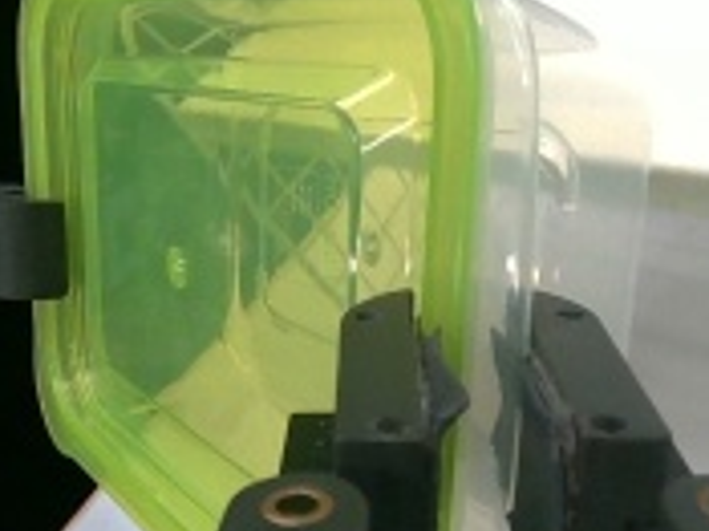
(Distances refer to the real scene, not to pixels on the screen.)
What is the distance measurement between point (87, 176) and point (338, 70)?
9.2 cm

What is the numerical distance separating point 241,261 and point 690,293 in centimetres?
26.3

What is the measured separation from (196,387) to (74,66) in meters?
0.09

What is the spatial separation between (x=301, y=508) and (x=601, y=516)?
25 mm

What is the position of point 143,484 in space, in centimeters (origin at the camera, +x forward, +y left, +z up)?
(21.6, 5.2, -5.4)

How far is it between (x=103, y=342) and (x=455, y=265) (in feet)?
0.56

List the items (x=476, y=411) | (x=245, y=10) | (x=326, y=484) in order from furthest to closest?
(x=245, y=10) > (x=476, y=411) > (x=326, y=484)

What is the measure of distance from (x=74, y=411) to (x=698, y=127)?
33.8 centimetres

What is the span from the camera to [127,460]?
224 millimetres

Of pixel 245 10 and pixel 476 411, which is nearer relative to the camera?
pixel 476 411

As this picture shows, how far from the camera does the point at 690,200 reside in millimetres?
422

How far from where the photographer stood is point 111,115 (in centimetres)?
22.3

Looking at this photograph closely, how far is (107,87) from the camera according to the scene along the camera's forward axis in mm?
223

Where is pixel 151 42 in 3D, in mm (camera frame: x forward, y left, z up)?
(210, 47, 51)

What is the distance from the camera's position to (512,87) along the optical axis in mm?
95

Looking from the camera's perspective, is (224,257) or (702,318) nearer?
(224,257)

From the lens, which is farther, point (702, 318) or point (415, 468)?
point (702, 318)

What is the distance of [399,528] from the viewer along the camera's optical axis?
7.5 cm

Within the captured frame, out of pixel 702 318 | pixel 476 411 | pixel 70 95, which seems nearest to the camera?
pixel 476 411

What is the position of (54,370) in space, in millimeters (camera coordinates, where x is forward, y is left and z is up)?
(253, 85, -30)

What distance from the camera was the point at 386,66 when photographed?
164 mm

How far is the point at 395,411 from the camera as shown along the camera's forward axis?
0.08m

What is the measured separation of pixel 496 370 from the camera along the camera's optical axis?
0.10 metres
